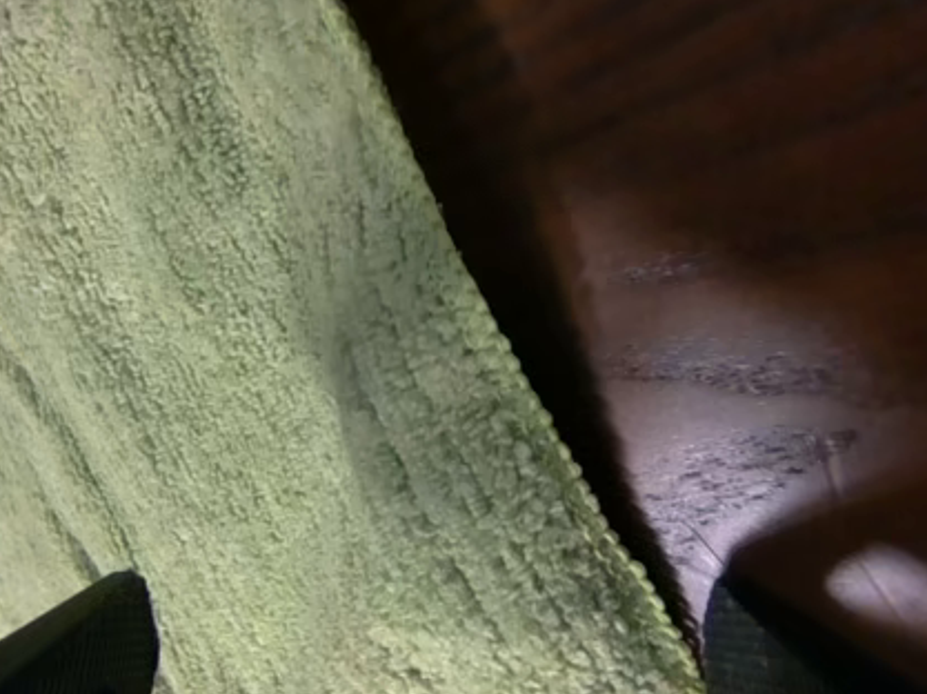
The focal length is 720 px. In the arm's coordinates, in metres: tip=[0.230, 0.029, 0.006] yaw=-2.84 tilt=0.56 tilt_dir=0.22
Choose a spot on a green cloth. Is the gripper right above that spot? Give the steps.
Green cloth: at (81, 221)
Going straight down, the gripper lands at: (446, 598)
Offset right in the picture ≈ -0.097 m
Offset up in the picture ≈ 0.039 m
Picture right, in the arm's axes = (cos(yaw), sin(yaw)) = (cos(-2.84), sin(-2.84)) = (-0.955, -0.297)
Picture up, in the arm's axes = (-sin(yaw), cos(yaw)) = (0.297, -0.955)
Move = offset right × picture right + offset up × picture up = -0.097 × (-0.955, -0.297) + 0.039 × (0.297, -0.955) = (0.104, -0.008) m
Goal = tip + move = (0.230, 0.029) + (0.104, -0.008) = (0.334, 0.021) m
Distance to move = √(0.104² + (-0.008)²) = 0.104 m
Lined up (within 0.02 m)? 0.104 ≥ 0.02, so no
